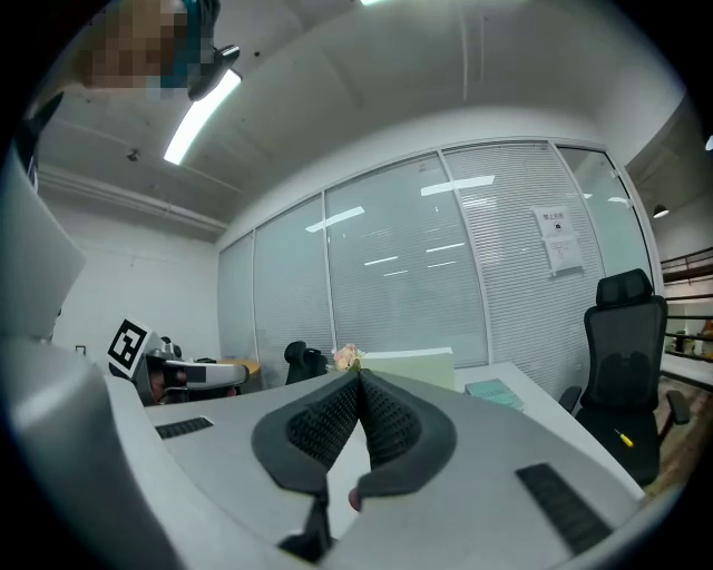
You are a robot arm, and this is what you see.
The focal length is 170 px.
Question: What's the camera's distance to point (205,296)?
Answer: around 219.5 centimetres

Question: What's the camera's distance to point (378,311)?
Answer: around 125.7 centimetres

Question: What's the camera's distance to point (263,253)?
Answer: around 188.8 centimetres

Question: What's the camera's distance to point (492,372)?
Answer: around 77.4 centimetres

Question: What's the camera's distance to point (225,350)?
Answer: around 211.5 centimetres

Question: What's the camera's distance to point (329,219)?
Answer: around 153.4 centimetres

